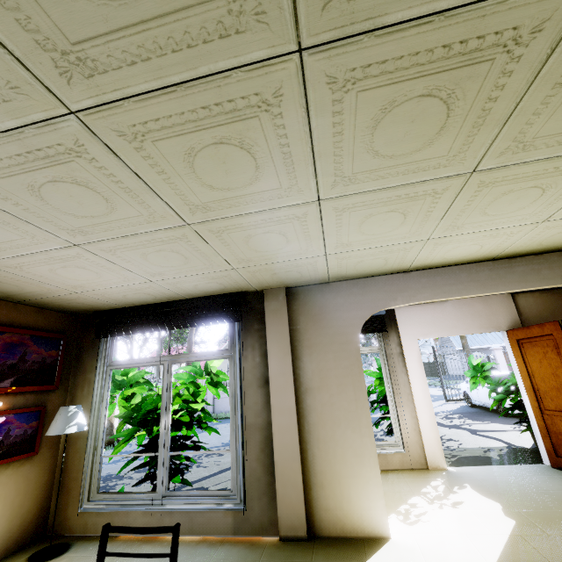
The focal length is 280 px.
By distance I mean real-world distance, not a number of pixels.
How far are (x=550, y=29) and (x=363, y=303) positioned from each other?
284 cm

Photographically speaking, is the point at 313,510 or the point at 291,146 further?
the point at 313,510

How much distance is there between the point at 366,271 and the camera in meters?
3.53

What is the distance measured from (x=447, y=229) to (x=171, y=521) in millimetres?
4401

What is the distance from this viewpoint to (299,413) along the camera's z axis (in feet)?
11.1

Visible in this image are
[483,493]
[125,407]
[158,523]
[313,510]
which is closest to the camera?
[313,510]

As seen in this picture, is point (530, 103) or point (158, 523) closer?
point (530, 103)

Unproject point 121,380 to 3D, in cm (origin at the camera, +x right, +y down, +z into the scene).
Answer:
(-285, 178, 502)

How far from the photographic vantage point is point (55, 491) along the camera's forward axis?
3.68 metres

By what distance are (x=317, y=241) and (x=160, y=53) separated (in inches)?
71.9

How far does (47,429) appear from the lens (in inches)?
147

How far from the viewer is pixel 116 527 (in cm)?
162

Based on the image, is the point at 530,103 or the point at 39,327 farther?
the point at 39,327

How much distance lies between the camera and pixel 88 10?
0.90 meters

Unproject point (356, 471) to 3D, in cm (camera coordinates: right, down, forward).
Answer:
(83, 210, 309)

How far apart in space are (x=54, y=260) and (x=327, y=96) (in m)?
2.68

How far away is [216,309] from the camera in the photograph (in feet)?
13.0

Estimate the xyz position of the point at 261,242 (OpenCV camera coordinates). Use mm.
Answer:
(-179, -345, 2539)

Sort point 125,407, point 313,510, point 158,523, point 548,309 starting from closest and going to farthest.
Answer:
point 313,510, point 158,523, point 125,407, point 548,309

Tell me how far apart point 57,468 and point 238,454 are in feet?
8.40

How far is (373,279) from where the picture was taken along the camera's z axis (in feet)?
12.1

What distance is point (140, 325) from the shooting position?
402 cm

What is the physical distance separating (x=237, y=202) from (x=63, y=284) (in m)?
2.50
